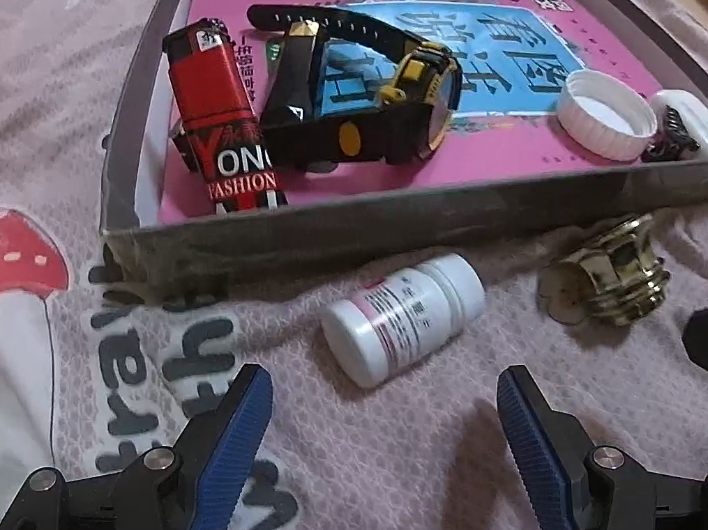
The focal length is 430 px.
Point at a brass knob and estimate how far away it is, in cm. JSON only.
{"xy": [605, 281], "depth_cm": 14.3}
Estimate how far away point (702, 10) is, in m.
0.419
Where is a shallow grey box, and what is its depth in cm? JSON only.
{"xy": [396, 229], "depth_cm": 13.1}
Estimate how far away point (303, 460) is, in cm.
11.3
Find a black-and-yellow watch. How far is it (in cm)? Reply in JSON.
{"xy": [382, 97], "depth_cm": 13.3}
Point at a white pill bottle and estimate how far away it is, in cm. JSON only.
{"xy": [403, 316], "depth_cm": 12.1}
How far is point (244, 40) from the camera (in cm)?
20.0
